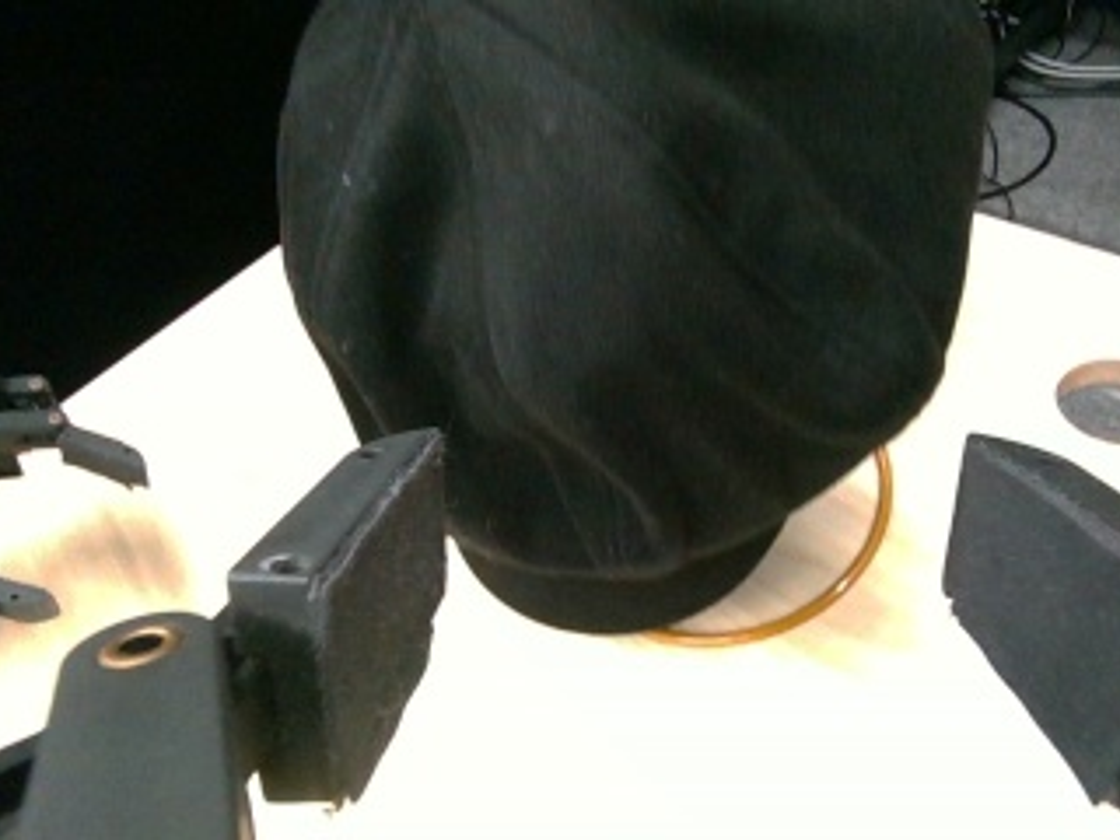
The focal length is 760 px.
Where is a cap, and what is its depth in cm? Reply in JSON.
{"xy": [635, 295], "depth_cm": 15.2}
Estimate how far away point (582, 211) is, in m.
0.146
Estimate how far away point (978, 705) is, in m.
0.273
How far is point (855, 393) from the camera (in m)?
0.173
